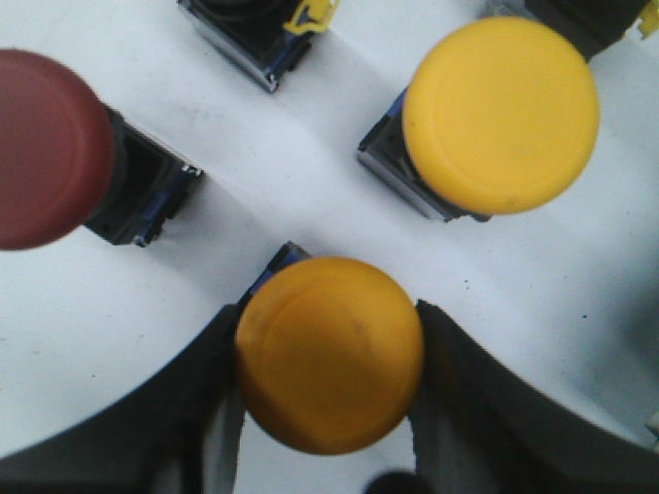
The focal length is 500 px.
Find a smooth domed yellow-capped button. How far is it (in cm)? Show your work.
Pixel: (330, 353)
Edges: (304, 452), (350, 258)
Size in the image = sqrt((350 - 304)**2 + (452 - 258)**2) = 199 px
True size ~ 3.9 cm
Distance = focal length * true size / size in the image = 500 * 3.9 / 199 = 9.8 cm
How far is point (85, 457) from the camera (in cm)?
6.2
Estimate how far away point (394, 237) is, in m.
0.173
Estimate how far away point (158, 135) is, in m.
0.170
